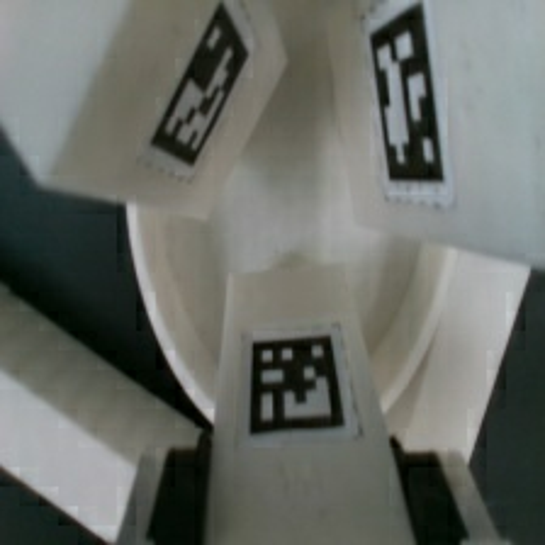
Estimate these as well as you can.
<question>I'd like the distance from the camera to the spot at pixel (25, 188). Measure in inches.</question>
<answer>The spot at pixel (25, 188) sits about 6.1 in away.</answer>
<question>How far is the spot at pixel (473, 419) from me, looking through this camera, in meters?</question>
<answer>Roughly 0.121 m.</answer>
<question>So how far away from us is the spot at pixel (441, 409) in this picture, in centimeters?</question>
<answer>Approximately 12.1 cm.</answer>
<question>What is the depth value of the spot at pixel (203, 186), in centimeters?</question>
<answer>The camera is 10.5 cm from the spot at pixel (203, 186).</answer>
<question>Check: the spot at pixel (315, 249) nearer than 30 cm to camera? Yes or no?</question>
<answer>Yes</answer>
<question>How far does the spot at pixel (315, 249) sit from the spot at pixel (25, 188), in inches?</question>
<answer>Looks like 4.6 in.</answer>
